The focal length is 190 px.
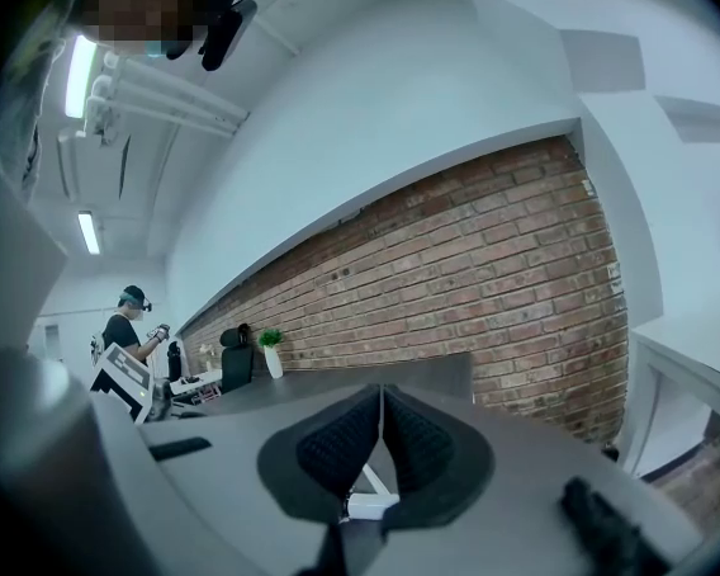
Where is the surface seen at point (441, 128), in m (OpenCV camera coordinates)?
(0.266, -0.551, 0.510)

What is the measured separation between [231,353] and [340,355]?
40.76 inches

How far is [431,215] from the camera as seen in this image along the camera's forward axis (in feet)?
2.227

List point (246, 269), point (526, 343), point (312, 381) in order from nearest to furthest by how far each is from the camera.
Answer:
point (526, 343)
point (312, 381)
point (246, 269)

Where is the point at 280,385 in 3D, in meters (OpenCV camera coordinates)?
(-0.410, 0.488, 0.887)

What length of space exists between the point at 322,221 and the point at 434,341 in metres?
0.694

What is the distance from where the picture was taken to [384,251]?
78.7 centimetres

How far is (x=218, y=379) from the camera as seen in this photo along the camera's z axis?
1.481 meters

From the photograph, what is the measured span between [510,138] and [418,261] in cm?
55.6

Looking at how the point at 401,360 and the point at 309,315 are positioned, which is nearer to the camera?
the point at 401,360

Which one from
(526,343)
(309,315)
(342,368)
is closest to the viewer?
(526,343)

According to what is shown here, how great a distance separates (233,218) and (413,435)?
161.2cm

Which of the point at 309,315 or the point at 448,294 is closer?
the point at 448,294

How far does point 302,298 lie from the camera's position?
1.061 metres

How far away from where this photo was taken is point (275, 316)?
120.8 cm

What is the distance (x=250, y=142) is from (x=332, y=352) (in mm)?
1619

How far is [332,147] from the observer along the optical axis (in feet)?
2.467

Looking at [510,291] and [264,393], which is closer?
[510,291]

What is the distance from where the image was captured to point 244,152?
1.221 m

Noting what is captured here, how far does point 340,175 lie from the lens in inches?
28.80

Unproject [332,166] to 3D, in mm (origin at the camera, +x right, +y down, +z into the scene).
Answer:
(-126, -522, 753)

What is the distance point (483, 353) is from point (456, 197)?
59.3 centimetres

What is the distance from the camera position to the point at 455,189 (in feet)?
2.045
